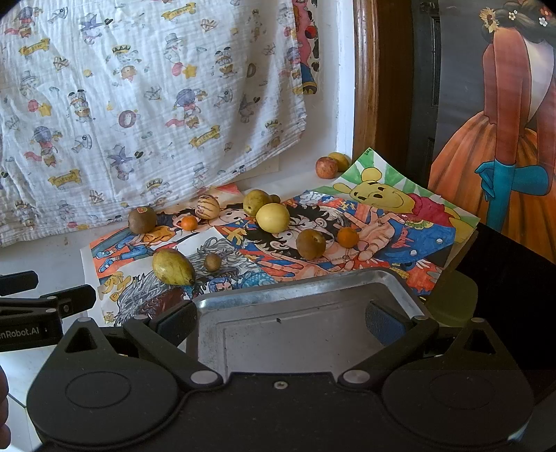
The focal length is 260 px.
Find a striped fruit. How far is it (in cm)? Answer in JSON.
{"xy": [207, 209], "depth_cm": 51.4}
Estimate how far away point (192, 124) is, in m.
0.472
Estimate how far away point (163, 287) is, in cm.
36.5
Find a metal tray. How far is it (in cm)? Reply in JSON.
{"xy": [308, 325], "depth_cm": 30.9}
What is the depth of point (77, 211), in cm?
41.2
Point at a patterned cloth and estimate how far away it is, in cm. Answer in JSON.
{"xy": [128, 104], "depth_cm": 37.4}
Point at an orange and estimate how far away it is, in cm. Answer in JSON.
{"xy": [348, 237], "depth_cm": 43.1}
